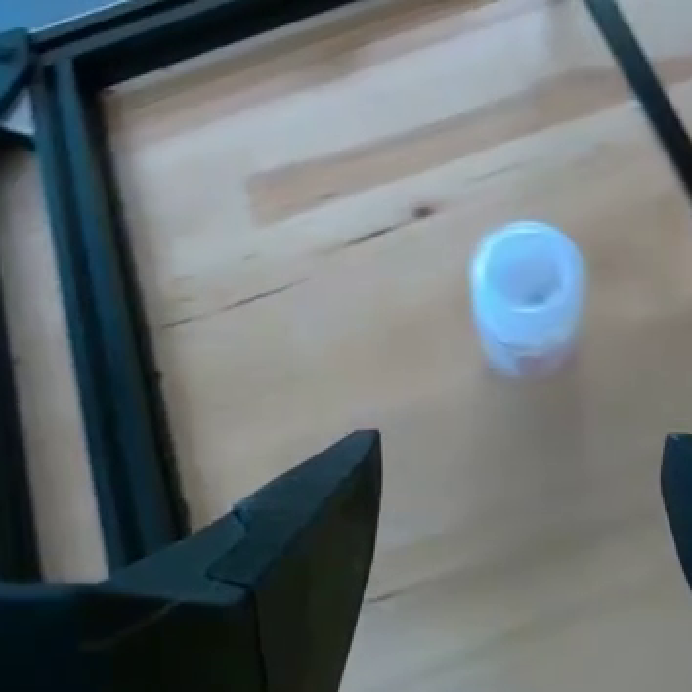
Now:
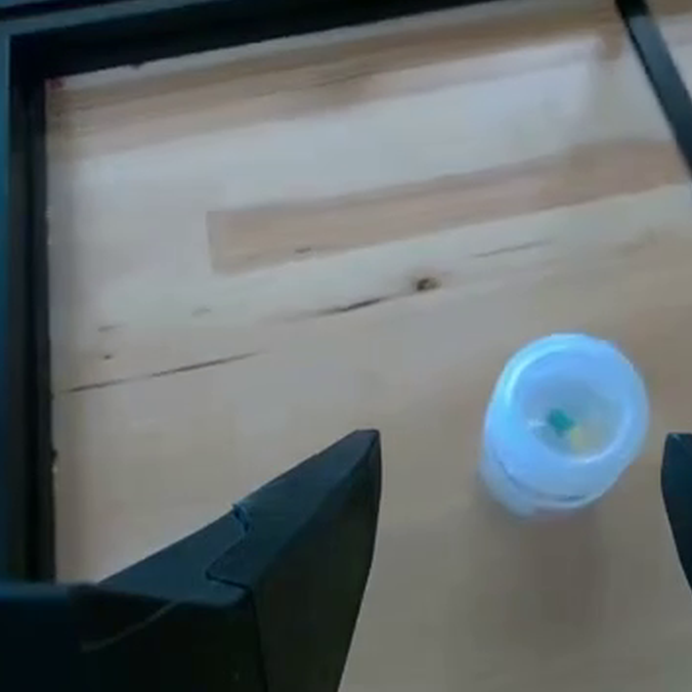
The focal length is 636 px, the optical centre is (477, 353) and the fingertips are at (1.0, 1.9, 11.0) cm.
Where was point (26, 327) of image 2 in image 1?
[124, 286]
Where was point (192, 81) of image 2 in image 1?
[214, 73]
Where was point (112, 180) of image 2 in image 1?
[166, 163]
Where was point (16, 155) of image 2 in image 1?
[92, 153]
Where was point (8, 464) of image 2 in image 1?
[133, 382]
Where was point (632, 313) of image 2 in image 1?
[593, 213]
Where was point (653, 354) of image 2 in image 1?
[611, 244]
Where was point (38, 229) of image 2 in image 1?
[118, 209]
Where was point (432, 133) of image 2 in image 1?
[415, 89]
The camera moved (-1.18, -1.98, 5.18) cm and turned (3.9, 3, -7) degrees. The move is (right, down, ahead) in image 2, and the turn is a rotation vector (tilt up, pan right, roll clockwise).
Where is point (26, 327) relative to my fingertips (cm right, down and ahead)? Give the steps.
In image 1: (124, 286)
Lens distortion: small
Without the rotation = (124, 286) rotated by (-3.9, -3, 7) degrees = (91, 283)
Disparity in x = 91 − 26 = 65 px
Pixels from centre = 91 − 477 = -386 px
Depth = (focal length × move right − pixels from centre × move ahead) ÷ disparity = (636 × (-1.18) − (-386) × 5.18) ÷ 65 = (-750.48 − (-1999.48)) ÷ 65 = 1249 ÷ 65 = 19.2 cm
Right of the camera ≈ -13.8 cm
Down from the camera ≈ -0.8 cm
From the fingertips = (right, down, depth) − fingertips = (-13.8, -0.8, 19.2) − (1.0, 1.9, 11.0) = (-14.8, -2.7, 8.2) cm
Would closing now pinch that exact spot? no
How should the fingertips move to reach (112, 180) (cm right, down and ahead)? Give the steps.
In image 1: (166, 163)
Lens distortion: small
Without the rotation = (166, 163) rotated by (-3.9, -3, 7) degrees = (154, 166)
Disparity in x = 154 − 112 = 42 px
Pixels from centre = 154 − 477 = -323 px
Depth = (focal length × move right − pixels from centre × move ahead) ÷ disparity = (636 × (-1.18) − (-323) × 5.18) ÷ 42 = (-750.48 − (-1673.14)) ÷ 42 = 922.66 ÷ 42 = 22.0 cm
Right of the camera = (x − centre x) × depth ÷ focal length = (112 − 477) × 22.0 ÷ 636 = -12.6 cm
Down from the camera = (y − centre y) × depth ÷ focal length = (180 − 353) × 22.0 ÷ 636 = -6.0 cm
From the fingertips = (right, down, depth) − fingertips = (-12.6, -6.0, 22.0) − (1.0, 1.9, 11.0) = (-13.6, -7.9, 11.0) cm
Would closing now pinch that exact spot? no
